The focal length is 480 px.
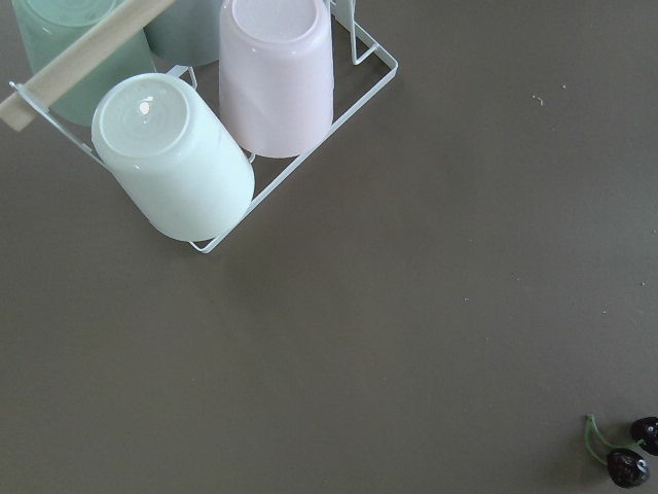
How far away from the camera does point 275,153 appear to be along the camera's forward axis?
305mm

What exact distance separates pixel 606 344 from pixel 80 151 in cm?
45.8

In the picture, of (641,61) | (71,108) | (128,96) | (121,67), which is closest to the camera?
(128,96)

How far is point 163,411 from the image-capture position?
0.367 meters

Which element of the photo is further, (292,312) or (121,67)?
(292,312)

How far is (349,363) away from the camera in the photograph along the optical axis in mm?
377

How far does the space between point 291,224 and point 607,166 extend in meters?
0.274

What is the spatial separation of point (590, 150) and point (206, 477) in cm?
41.1

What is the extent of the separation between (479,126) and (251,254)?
22.2 cm

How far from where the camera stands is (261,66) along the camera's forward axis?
24.8cm

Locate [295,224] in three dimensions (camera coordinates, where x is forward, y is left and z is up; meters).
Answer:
(0.393, 0.028, 0.020)

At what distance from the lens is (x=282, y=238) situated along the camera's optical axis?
390mm

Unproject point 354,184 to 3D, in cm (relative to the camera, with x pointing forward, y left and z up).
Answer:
(39.9, -2.1, 5.4)

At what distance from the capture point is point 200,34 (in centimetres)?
30.0

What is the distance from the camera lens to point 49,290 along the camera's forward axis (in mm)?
378

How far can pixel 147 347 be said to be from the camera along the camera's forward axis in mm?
374

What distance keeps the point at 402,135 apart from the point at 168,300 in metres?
0.236

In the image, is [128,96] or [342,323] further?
[342,323]

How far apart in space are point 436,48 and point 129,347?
0.358 m

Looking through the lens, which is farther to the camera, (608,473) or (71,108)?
(608,473)

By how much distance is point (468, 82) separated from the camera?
41.6cm

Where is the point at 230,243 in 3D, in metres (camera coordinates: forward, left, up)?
(0.389, 0.080, 0.005)

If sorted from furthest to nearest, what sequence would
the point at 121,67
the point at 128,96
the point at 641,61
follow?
the point at 641,61
the point at 121,67
the point at 128,96
